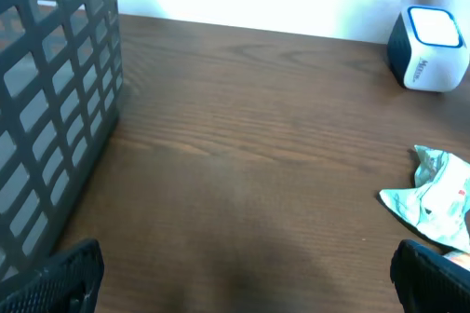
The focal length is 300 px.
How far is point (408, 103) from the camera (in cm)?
42.3
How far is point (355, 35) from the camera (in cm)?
56.3
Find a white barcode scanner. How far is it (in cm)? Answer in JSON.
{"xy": [429, 49], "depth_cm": 41.6}
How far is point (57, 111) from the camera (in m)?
0.207
